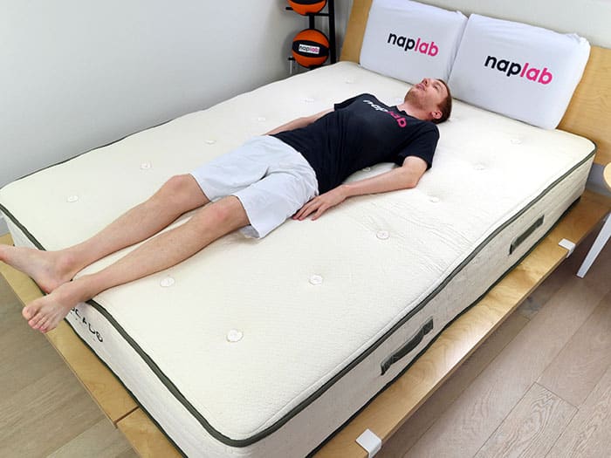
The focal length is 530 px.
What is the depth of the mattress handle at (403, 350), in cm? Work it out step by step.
Opposite edges: (380, 372), (433, 323)
True size ≈ 22.1 cm
Size in pixels = sqrt((433 - 380)^2 + (372 - 323)^2) = 72 px
Depth = focal length * true size / size in pixels = 530 * 22.1 / 72 = 162.7 cm
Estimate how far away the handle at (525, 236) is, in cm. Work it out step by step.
Opposite edges: (508, 250), (544, 216)
True size ≈ 19.2 cm
Size in pixels = sqrt((544 - 508)^2 + (250 - 216)^2) = 50 px
Depth = focal length * true size / size in pixels = 530 * 19.2 / 50 = 203.5 cm
